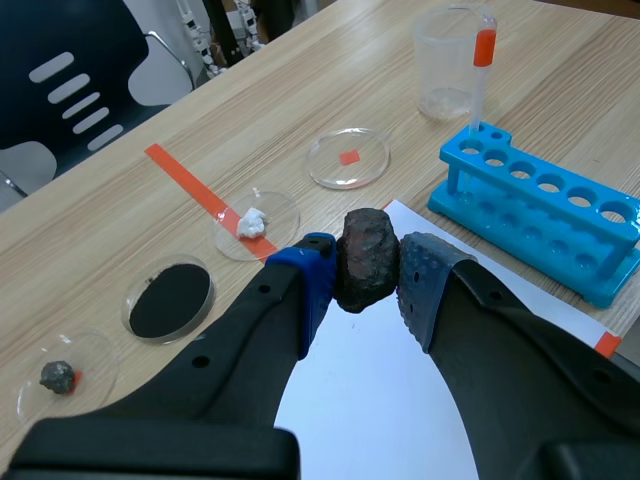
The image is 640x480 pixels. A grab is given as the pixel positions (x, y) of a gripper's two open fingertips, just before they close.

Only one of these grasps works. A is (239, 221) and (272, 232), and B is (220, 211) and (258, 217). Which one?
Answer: A

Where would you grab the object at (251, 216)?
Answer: [[236, 222], [275, 230]]

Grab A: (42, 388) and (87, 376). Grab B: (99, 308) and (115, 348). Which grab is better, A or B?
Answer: A

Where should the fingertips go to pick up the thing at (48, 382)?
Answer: [[60, 356], [73, 404]]

